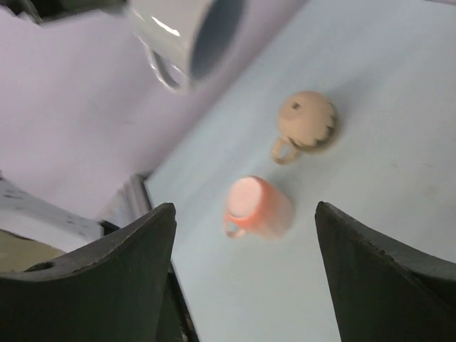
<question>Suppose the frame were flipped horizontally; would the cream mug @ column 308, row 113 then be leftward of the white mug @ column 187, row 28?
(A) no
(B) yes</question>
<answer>B</answer>
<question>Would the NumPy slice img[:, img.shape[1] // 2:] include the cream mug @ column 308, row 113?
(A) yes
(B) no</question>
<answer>A</answer>
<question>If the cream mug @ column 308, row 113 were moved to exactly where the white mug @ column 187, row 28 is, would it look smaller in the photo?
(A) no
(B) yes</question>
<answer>A</answer>
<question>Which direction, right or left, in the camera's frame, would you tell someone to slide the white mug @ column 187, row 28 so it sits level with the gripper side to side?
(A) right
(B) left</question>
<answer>A</answer>
